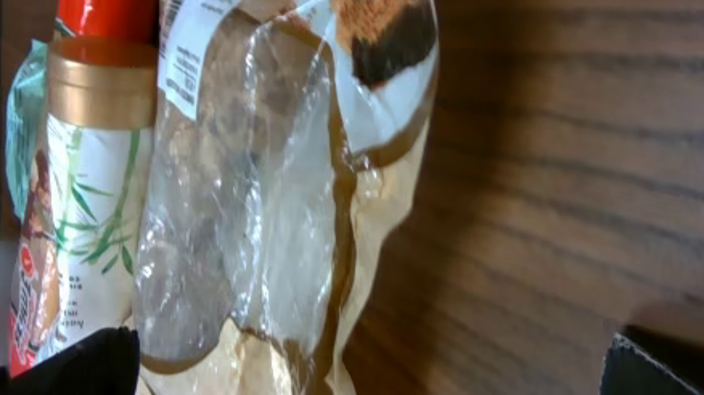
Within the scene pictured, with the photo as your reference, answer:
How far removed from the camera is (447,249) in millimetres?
129

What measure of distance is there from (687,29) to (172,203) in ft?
0.480

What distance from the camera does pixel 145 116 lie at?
213mm

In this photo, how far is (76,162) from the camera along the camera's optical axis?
8.40 inches

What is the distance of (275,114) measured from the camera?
12.9 cm

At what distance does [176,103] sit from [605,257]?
0.126 meters

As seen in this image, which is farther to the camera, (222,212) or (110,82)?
(110,82)

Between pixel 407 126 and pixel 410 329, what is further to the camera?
pixel 410 329

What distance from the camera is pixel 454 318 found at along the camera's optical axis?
129 millimetres

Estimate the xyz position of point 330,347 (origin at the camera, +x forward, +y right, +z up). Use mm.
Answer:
(126, -5, -35)

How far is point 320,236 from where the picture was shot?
0.120 m

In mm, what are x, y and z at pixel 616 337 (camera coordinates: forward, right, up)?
(95, 48, -26)

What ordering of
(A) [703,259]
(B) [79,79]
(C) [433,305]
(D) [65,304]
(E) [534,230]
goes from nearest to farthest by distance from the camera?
(A) [703,259] < (E) [534,230] < (C) [433,305] < (B) [79,79] < (D) [65,304]

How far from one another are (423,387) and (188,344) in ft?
0.262

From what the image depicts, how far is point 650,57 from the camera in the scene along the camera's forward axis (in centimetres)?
9.1

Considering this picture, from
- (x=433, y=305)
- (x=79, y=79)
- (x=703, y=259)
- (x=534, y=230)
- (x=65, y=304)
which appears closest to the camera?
(x=703, y=259)

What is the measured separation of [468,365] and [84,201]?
0.561 feet

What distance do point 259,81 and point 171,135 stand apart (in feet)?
0.159

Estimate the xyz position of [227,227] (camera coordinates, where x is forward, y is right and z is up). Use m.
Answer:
(0.152, -0.036, -0.008)

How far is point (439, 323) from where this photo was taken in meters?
0.133

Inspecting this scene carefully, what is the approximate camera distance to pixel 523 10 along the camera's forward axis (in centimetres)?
10.9

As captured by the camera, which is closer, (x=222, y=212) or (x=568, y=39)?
(x=568, y=39)

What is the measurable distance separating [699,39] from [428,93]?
48 mm
